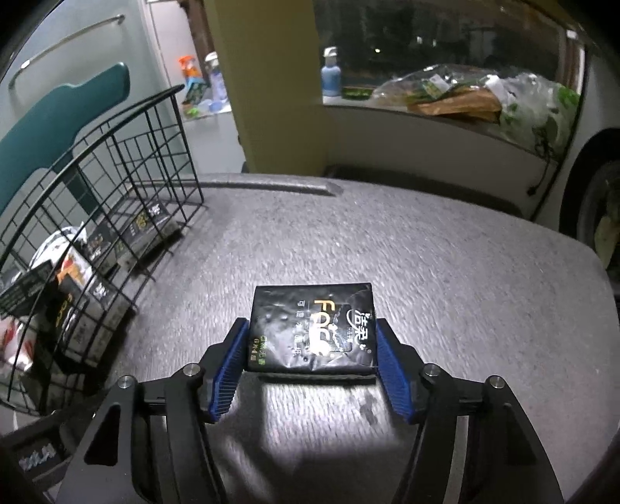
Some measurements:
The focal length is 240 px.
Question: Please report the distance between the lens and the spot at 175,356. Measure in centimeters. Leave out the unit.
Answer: 11.9

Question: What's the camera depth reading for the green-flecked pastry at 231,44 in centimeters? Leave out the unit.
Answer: green-flecked pastry not visible

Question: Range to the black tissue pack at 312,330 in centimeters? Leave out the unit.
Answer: 10.6

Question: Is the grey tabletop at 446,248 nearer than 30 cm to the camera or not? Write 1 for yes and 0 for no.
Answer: 1

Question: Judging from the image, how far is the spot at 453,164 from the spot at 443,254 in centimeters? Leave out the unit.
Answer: 58.5

